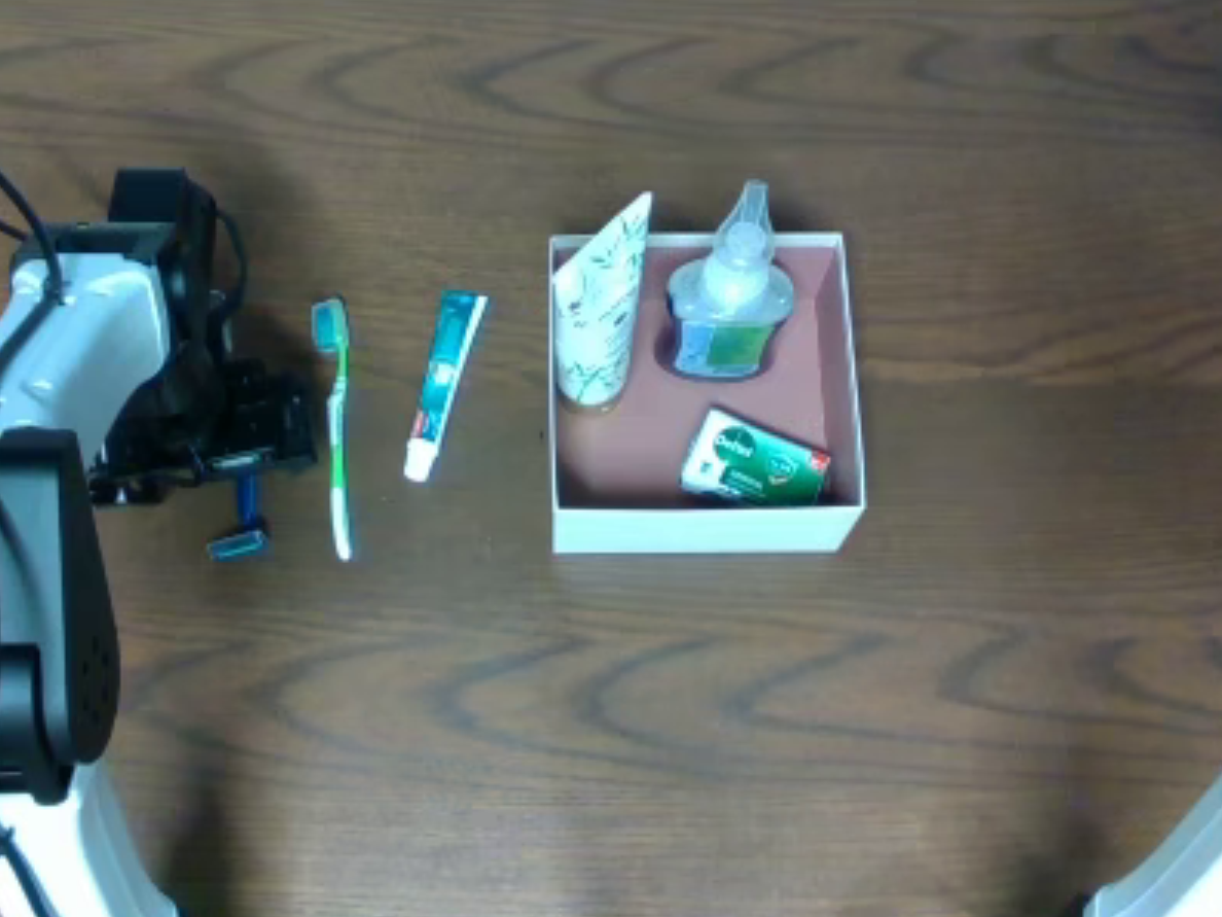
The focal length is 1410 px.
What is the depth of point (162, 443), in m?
0.83
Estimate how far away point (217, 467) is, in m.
0.85
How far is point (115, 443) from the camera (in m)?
0.85
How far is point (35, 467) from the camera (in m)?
0.50
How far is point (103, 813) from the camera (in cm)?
62.2
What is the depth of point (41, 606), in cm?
49.9
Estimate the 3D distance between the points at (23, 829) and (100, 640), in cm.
8.3
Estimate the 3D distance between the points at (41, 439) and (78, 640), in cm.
7.5
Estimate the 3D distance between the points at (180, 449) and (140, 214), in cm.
14.3
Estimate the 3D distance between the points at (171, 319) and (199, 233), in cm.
11.4
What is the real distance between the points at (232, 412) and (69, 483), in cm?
34.5
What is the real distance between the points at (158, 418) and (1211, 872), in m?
0.57
